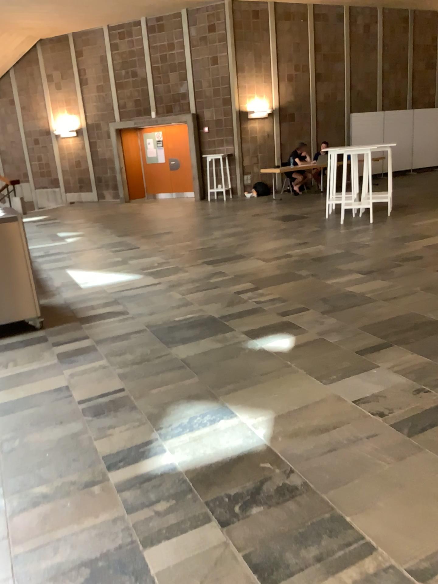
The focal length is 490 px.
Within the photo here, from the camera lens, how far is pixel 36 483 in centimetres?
227

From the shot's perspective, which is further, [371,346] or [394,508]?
[371,346]

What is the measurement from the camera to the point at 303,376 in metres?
3.07

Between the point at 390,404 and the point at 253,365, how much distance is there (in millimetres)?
958

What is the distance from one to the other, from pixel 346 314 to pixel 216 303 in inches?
47.7

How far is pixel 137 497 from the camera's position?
6.97ft

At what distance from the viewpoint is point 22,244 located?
4.13 meters

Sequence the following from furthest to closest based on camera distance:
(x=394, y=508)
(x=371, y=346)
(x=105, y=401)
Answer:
(x=371, y=346), (x=105, y=401), (x=394, y=508)

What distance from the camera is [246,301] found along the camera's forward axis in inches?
179

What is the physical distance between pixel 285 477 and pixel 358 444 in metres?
0.42

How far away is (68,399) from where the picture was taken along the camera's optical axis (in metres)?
3.04

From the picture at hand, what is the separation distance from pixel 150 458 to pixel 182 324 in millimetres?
1836

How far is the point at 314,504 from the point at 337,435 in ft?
1.64

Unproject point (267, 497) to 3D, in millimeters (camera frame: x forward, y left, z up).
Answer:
(2057, -207, -897)

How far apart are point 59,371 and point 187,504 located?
1.73m

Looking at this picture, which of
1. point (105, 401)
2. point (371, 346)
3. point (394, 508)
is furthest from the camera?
point (371, 346)

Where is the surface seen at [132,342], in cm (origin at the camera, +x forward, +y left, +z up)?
(385, 68, -45)

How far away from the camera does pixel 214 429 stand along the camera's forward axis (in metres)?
2.58

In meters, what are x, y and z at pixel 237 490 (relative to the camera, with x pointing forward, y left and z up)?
(2.11, -0.08, -0.89)

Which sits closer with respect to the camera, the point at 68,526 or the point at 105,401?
the point at 68,526

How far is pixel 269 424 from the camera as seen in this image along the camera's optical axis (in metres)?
2.58

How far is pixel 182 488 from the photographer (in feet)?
7.07
